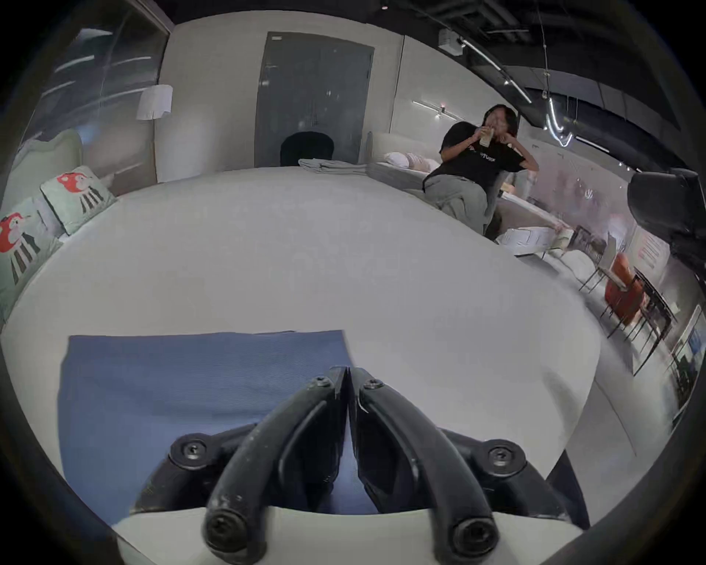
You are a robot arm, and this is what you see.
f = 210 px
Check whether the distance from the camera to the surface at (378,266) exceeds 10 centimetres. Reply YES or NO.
YES.

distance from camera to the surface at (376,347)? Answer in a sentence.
It's about 17.2 centimetres away.

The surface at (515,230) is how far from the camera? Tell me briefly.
Maybe 127.4 centimetres.

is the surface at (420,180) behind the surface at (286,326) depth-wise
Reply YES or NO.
YES.

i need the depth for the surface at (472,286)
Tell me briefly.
27.3 centimetres.

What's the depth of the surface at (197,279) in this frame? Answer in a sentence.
The depth is 20.6 centimetres.

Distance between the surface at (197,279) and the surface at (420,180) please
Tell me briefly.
About 209.7 centimetres.

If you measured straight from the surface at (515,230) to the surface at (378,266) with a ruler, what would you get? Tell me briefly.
Around 162.1 centimetres.

